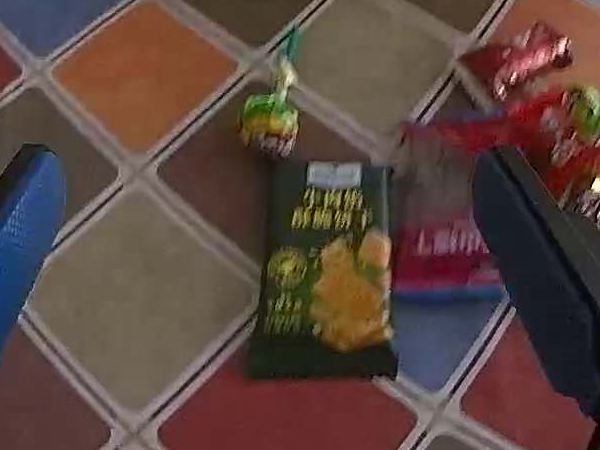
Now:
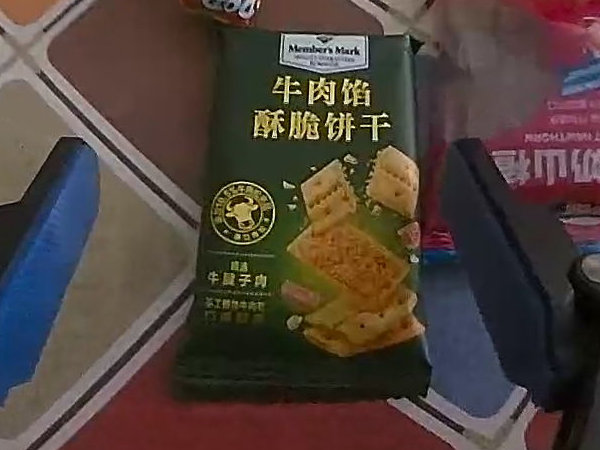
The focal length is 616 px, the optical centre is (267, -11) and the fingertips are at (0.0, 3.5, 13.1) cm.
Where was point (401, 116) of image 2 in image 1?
[380, 213]
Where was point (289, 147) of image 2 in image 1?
[313, 231]
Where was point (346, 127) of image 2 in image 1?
[347, 219]
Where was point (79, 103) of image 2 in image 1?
[180, 205]
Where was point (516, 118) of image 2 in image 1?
[453, 215]
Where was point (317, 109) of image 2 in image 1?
[330, 209]
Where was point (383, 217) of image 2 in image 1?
[368, 269]
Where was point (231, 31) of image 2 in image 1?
[276, 163]
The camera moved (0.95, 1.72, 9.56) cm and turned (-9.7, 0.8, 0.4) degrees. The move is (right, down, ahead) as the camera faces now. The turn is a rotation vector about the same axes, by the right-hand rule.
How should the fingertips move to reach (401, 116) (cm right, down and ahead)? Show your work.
Same point in image 1: (380, 213)
Lens distortion: too large to triangulate
Depth ~ 13.3 cm
Right of the camera = (x - centre x) * depth / focal length = (401 - 267) * 13.3 / 616 = 2.9 cm
Down from the camera = (y - centre y) * depth / focal length = (116 - (-11)) * 13.3 / 616 = 2.7 cm
Offset = (right, down, depth) - fingertips = (2.9, 2.7, 13.3) - (0.0, 3.5, 13.1) = (2.9, -0.8, 0.2) cm
Between the fingers? maybe
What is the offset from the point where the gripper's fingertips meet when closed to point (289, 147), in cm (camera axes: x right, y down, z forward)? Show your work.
Same point in image 1: (313, 231)
Lens distortion: too large to triangulate
Depth ~ 13.0 cm
Right of the camera = (x - centre x) * depth / focal length = (289 - 267) * 13.0 / 616 = 0.5 cm
Down from the camera = (y - centre y) * depth / focal length = (147 - (-11)) * 13.0 / 616 = 3.3 cm
Offset = (right, down, depth) - fingertips = (0.5, 3.3, 13.0) - (0.0, 3.5, 13.1) = (0.5, -0.2, -0.1) cm
Between the fingers? yes
